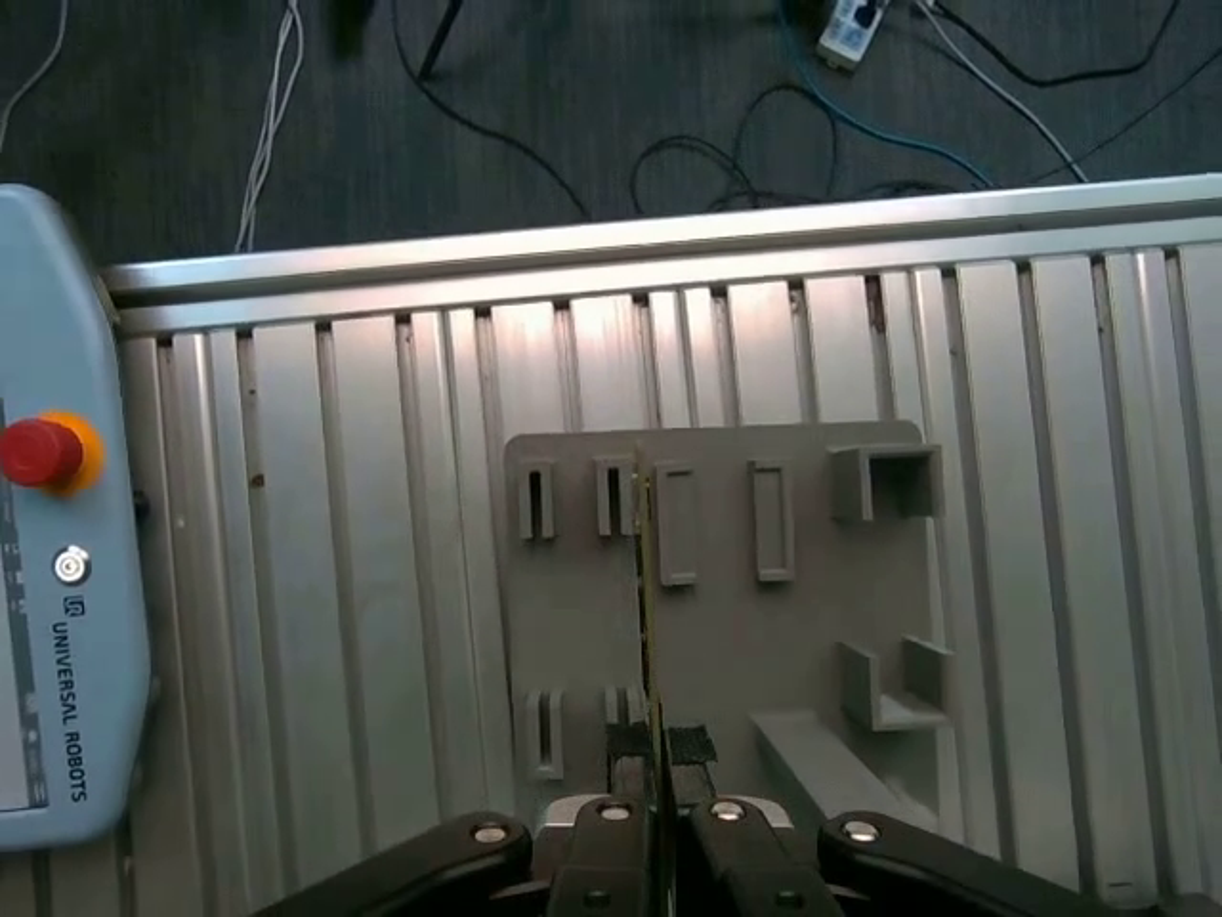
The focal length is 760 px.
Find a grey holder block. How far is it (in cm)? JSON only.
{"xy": [863, 497], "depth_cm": 33.5}
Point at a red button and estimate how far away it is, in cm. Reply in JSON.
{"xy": [41, 449], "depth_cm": 31.2}
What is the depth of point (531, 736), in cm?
34.7
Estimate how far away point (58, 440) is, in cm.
31.4
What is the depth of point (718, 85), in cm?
123.6
